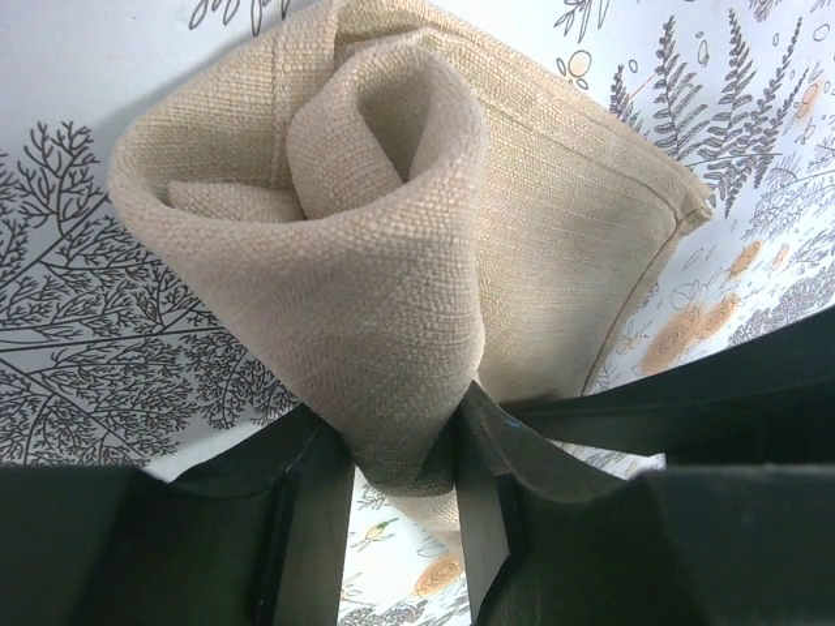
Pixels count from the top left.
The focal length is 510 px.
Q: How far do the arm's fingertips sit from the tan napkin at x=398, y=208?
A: 2.9 inches
